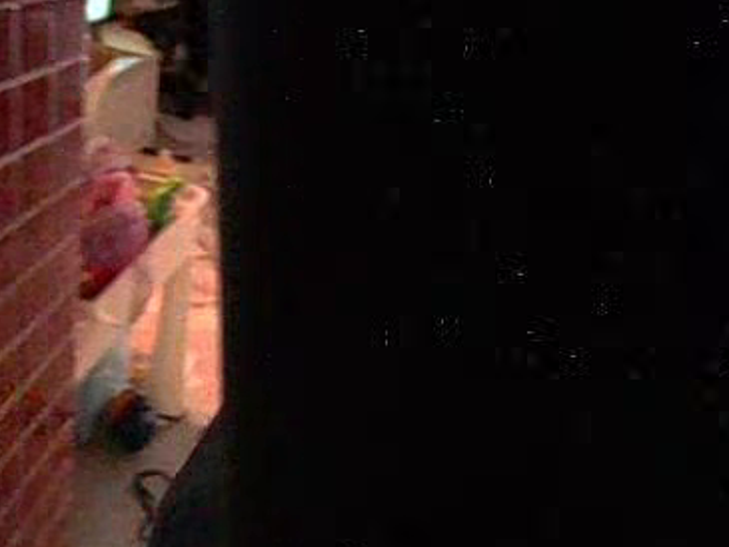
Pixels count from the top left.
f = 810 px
From where the picture was taken, the spot at x=30, y=480 is about 698 mm away.
The depth of the spot at x=140, y=254 is 977 mm.
The camera sees the spot at x=0, y=404 at a depth of 599 mm.
The picture puts the spot at x=72, y=216 at a depth of 660 mm.
